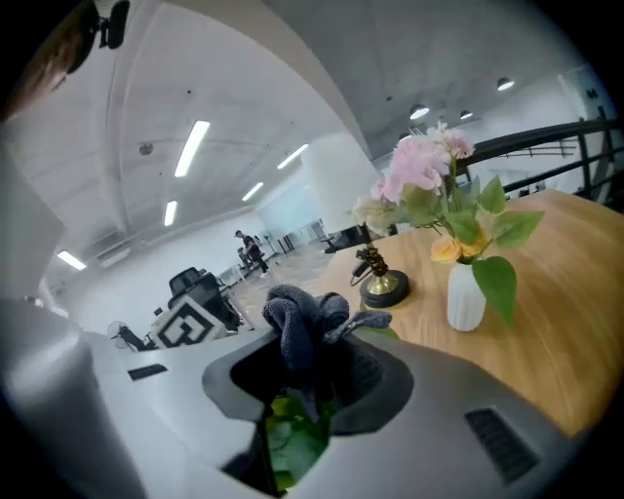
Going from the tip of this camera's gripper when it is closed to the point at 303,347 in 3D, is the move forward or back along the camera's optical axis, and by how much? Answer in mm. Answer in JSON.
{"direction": "back", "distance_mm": 32}

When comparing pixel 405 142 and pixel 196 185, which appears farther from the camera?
pixel 196 185

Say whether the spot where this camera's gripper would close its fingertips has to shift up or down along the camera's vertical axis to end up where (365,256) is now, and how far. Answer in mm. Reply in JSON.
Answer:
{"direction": "up", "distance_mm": 44}

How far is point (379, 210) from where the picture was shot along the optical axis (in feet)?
0.593

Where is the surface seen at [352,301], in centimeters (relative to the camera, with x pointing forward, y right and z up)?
(38.7, 11.4, -13.4)

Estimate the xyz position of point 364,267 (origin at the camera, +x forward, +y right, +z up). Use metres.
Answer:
(0.358, 0.134, -0.037)

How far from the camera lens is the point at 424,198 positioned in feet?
0.426

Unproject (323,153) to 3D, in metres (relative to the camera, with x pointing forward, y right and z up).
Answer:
(0.235, 0.022, 0.179)

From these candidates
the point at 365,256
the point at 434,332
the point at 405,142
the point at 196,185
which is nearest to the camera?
the point at 405,142

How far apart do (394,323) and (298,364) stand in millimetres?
266

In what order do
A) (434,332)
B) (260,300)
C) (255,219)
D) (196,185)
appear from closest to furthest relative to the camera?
(434,332)
(260,300)
(196,185)
(255,219)

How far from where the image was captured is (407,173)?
125mm

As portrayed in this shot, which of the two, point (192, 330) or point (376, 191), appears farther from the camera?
point (376, 191)

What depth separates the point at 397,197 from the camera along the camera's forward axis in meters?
0.146

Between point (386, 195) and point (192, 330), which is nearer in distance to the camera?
point (192, 330)

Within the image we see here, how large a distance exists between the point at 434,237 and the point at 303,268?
114.58 inches

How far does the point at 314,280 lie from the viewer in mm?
2468

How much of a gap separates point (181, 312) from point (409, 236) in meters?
0.704

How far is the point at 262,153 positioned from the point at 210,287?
13.934 ft

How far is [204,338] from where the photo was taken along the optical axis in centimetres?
11.2

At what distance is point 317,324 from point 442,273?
373 mm

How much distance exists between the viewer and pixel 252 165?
4.117 m

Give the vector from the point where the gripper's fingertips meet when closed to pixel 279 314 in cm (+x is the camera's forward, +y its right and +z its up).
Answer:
(-2.3, -1.2, 1.6)

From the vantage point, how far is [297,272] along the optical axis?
3241 millimetres

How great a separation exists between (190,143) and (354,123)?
8.453 feet

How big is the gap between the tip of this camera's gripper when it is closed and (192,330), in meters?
0.113

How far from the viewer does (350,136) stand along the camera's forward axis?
23.0 centimetres
